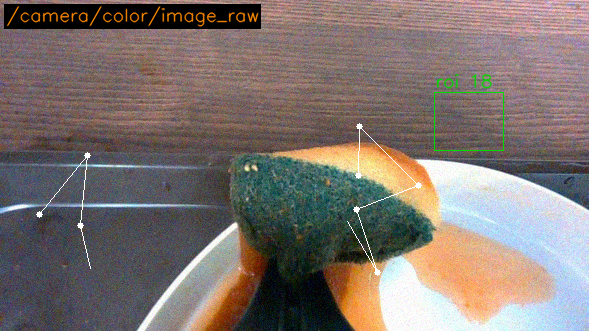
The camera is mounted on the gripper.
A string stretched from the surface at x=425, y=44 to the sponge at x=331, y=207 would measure 9.6 centimeters.
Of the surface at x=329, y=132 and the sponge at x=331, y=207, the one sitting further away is the surface at x=329, y=132.
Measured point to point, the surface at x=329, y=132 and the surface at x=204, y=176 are 4.8 centimeters apart.
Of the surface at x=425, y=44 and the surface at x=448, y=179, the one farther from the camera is the surface at x=425, y=44.
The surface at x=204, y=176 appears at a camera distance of 9.5 centimeters.
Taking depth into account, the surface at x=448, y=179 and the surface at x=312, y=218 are 5.1 centimeters apart.
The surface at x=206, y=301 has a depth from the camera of 8.4 centimeters.
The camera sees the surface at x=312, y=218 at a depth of 7.4 centimeters.
